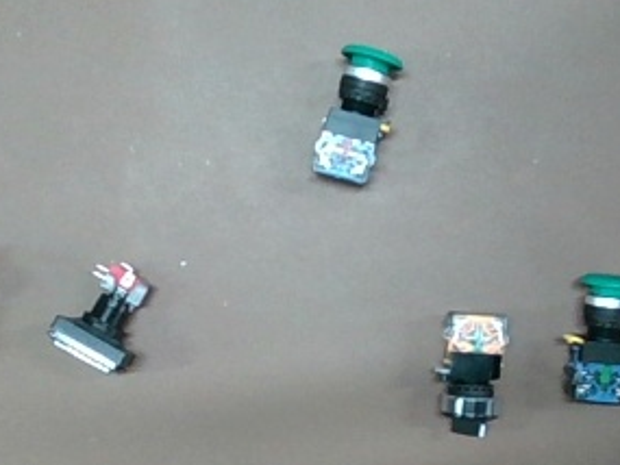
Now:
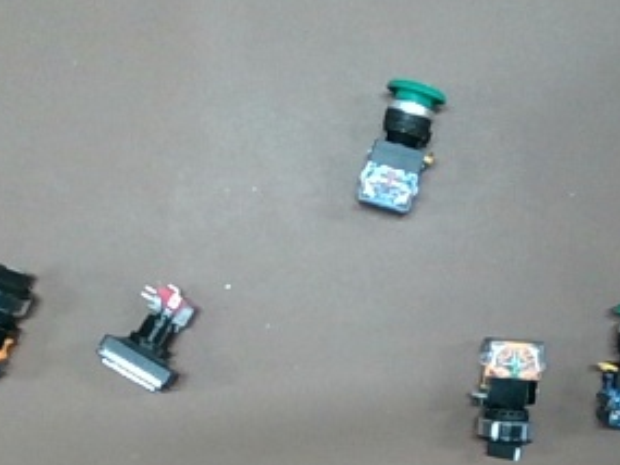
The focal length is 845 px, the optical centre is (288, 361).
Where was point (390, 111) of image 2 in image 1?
[346, 79]
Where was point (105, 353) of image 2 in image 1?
[57, 334]
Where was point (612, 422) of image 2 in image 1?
[579, 396]
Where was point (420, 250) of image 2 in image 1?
[380, 223]
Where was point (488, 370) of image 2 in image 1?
[451, 345]
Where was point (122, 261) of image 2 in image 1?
[74, 240]
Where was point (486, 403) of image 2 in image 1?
[449, 378]
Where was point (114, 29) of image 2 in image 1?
out of view
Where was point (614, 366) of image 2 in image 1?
[580, 338]
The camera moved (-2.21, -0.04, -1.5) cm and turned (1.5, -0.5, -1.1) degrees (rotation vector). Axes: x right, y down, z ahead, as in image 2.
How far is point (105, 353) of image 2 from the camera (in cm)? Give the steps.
Match in image 1: (57, 334)
Lens distortion: small
With the camera's turn undone = (57, 334) rotated by (-1.5, 0.5, 1.1) degrees = (65, 352)
Shift in x = 65 - 105 = -40 px
Pixels from centre = 65 - 288 = -223 px
Depth = (focal length × move right - pixels from centre × move ahead) / shift = (845 × (-2.21) - (-223) × (-1.5)) / (-40) = (-1867.45 - 334.5) / (-40) = -2201.95 / (-40) = 55.0 cm
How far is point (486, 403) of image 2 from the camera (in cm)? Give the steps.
Match in image 1: (449, 378)
Lens distortion: small
With the camera's turn undone = (449, 378) rotated by (-1.5, 0.5, 1.1) degrees = (456, 403)
Shift in x = 456 - 486 = -30 px
Pixels from centre = 456 - 288 = 168 px
Depth = (focal length × move right - pixels from centre × move ahead) / shift = (845 × (-2.21) - 168 × (-1.5)) / (-30) = (-1867.45 - (-252)) / (-30) = -1615.45 / (-30) = 53.8 cm
